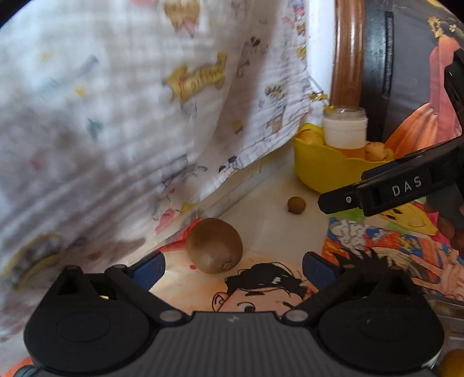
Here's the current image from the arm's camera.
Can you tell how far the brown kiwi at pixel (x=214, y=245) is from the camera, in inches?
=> Looks like 8.0 in.
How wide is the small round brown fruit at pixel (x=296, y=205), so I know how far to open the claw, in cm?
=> Around 3.1 cm across.
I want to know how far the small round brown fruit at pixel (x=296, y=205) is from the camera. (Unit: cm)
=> I'd estimate 32.0 cm.
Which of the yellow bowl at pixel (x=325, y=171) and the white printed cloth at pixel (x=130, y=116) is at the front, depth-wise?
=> The white printed cloth.
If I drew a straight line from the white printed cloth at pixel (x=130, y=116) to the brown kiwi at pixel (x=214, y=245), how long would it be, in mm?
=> Estimated: 146 mm.
